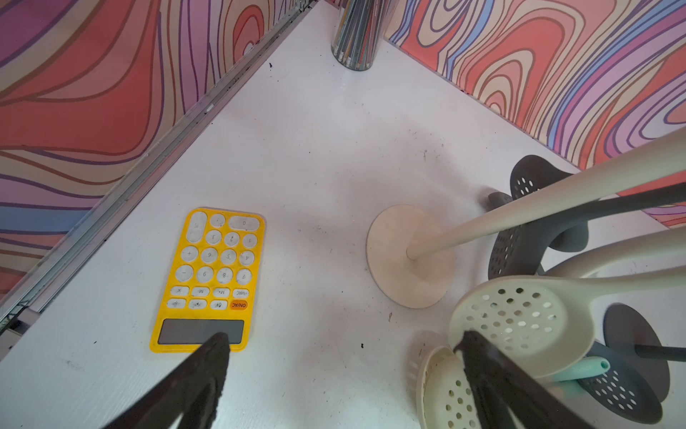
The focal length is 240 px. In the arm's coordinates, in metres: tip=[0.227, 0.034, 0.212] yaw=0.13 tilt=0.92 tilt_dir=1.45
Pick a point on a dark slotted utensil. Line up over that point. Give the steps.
Dark slotted utensil: pixel (522, 242)
Spot straight below the gripper: (289, 330)
Error right in the picture ≈ 0.165 m
Error up in the picture ≈ 0.063 m
Picture right, in the arm's axes = (cos(yaw), sin(yaw)) = (cos(0.13), sin(0.13)) = (0.992, 0.130)
Picture up, in the arm's axes = (-sin(yaw), cos(yaw)) = (-0.130, 0.992)
Move = error right × picture right + error up × picture up = 0.165 × (0.992, 0.130) + 0.063 × (-0.130, 0.992) = (0.155, 0.084) m
New position = tip + move = (0.227, 0.034) + (0.155, 0.084) = (0.382, 0.118) m
Distance to move = √(0.155² + 0.084²) = 0.176 m
Lined up to begin with (within 0.02 m)? 0.176 ≥ 0.02, so no
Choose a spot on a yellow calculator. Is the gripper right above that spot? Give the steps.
Yellow calculator: pixel (208, 300)
Spot straight below the gripper: (289, 330)
Error right in the picture ≈ -0.085 m
Error up in the picture ≈ 0.027 m
Picture right, in the arm's axes = (cos(yaw), sin(yaw)) = (cos(0.13), sin(0.13)) = (0.992, 0.130)
Picture up, in the arm's axes = (-sin(yaw), cos(yaw)) = (-0.130, 0.992)
Move = error right × picture right + error up × picture up = -0.085 × (0.992, 0.130) + 0.027 × (-0.130, 0.992) = (-0.088, 0.016) m
New position = tip + move = (0.227, 0.034) + (-0.088, 0.016) = (0.139, 0.050) m
Distance to move = √((-0.088)² + 0.016²) = 0.089 m
Lined up (within 0.02 m)? 0.089 ≥ 0.02, so no
